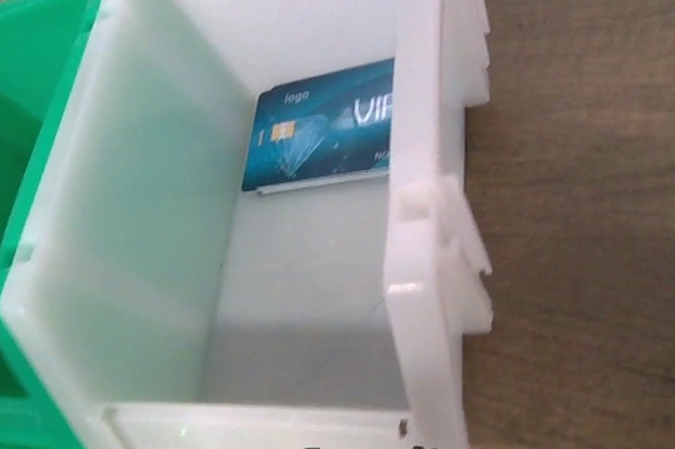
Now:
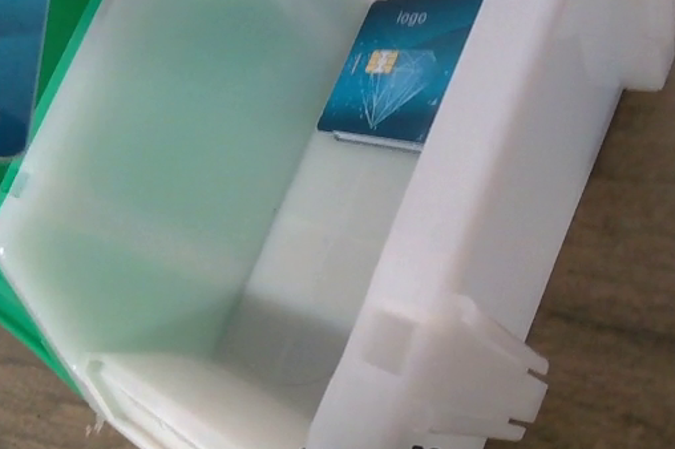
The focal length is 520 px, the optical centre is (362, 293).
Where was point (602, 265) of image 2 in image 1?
hidden
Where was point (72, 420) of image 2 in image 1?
out of view
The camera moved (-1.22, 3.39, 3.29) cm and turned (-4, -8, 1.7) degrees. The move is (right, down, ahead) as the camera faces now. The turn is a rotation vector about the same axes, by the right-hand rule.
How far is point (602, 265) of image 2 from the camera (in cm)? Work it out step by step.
In image 1: hidden, so can't triangulate
Depth ~ 12.9 cm
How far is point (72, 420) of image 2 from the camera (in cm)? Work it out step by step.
In image 1: out of view, so can't triangulate
Depth ~ 22.3 cm
